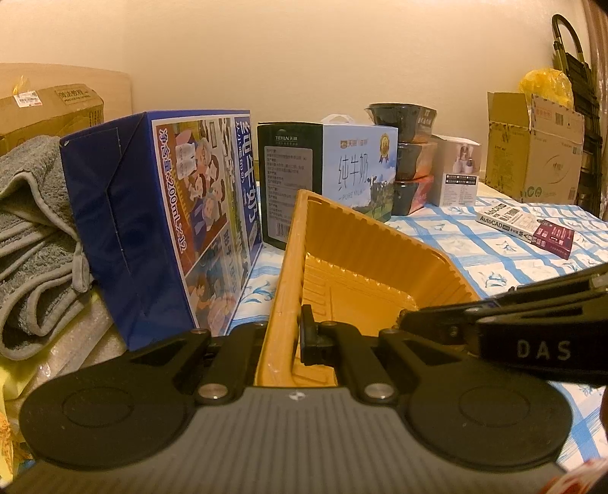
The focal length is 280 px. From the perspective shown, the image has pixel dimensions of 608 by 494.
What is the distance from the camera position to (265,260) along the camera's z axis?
431mm

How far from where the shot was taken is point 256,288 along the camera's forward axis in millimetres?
363

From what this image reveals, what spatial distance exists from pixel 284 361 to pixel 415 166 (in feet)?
1.978

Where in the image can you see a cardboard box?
(532,151)

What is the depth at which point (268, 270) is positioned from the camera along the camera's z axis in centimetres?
40.3

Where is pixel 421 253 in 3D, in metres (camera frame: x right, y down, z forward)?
(0.157, 0.016, 0.328)

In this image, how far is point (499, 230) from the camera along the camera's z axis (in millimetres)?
531

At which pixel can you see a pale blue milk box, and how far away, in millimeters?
[342,171], 399 millimeters

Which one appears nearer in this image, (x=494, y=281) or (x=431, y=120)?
(x=494, y=281)

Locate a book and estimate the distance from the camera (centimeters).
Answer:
[524, 227], 48.7 centimeters

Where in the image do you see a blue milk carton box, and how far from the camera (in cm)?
[163,212], 16.8 cm

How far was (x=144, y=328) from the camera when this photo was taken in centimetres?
21.3

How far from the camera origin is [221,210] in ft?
0.903

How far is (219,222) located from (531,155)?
3.382ft

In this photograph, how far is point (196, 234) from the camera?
0.216 metres

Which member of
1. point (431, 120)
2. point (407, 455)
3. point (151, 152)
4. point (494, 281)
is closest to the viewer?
point (407, 455)

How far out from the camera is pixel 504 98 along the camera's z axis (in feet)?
2.476

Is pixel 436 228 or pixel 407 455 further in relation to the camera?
pixel 436 228

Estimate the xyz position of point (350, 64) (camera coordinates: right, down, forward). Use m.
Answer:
(0.237, -0.768, 1.048)

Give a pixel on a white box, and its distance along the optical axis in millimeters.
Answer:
[456, 171], 643 millimeters

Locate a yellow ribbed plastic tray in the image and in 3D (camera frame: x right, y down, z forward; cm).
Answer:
(364, 243), at (8.0, 0.3, 32.4)

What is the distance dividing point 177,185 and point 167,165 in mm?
19

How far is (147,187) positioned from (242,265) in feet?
0.686
